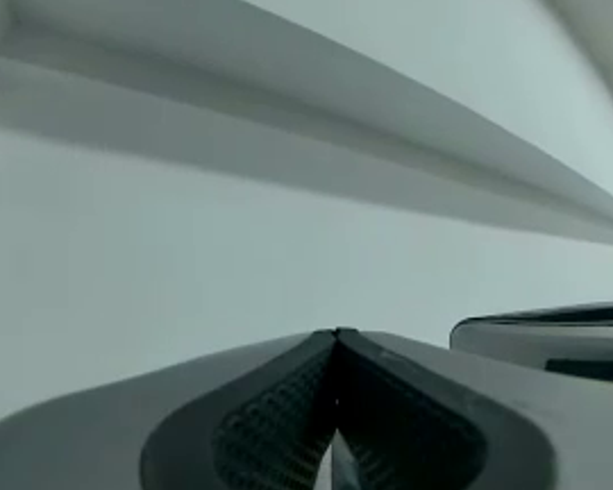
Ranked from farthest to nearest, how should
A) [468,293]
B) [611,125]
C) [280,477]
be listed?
[611,125] → [468,293] → [280,477]

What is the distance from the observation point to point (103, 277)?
35.1 centimetres

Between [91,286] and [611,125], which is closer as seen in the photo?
[91,286]

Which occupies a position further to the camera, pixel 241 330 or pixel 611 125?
pixel 611 125

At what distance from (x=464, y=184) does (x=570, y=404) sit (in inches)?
29.95

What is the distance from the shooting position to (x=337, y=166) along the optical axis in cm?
54.2

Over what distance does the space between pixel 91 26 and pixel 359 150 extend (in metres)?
0.451

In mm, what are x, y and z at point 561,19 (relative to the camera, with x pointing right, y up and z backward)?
(1764, 1468, -1650)

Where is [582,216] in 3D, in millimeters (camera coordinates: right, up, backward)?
(1160, 71, -1207)

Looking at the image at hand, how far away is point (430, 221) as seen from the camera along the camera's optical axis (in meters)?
0.644

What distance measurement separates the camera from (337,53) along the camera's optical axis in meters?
0.394

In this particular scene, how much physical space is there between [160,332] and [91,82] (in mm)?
312

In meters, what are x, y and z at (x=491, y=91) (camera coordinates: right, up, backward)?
(0.380, 0.301, -0.593)

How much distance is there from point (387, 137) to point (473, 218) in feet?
0.961

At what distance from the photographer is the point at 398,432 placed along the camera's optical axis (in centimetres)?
8.3

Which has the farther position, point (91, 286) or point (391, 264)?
point (391, 264)

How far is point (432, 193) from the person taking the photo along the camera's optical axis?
66.2 centimetres

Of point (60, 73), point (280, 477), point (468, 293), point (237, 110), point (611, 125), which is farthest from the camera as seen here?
point (611, 125)

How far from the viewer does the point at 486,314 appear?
0.696 metres

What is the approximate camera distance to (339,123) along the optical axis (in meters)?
0.561

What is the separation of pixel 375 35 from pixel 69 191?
44.5 cm

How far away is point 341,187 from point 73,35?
0.446m

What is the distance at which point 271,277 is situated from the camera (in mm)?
456
